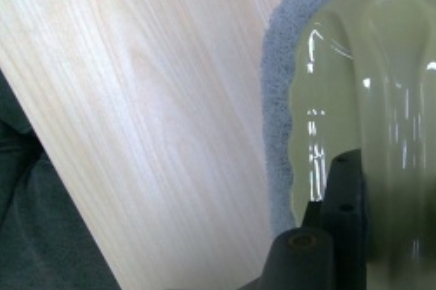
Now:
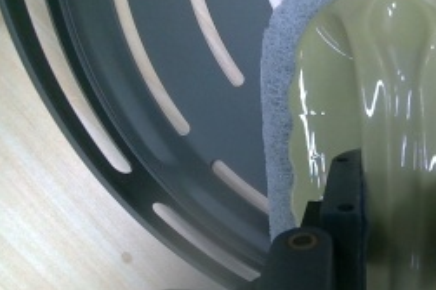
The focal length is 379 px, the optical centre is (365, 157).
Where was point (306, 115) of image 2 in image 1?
moved
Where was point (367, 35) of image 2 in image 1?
moved
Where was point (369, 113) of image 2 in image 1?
moved
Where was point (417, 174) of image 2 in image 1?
moved
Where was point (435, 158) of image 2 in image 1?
moved
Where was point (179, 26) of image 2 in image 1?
out of view
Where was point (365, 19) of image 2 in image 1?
moved
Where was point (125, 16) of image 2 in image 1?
out of view
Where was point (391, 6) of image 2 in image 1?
moved
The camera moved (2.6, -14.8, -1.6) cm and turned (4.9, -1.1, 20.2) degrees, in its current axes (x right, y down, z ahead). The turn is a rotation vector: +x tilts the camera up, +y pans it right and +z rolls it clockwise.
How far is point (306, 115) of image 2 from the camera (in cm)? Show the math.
Same point in image 1: it moved, so can't triangulate
Depth ≈ 10.6 cm
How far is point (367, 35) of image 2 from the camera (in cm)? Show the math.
Same point in image 1: it moved, so can't triangulate
Depth ≈ 9.1 cm
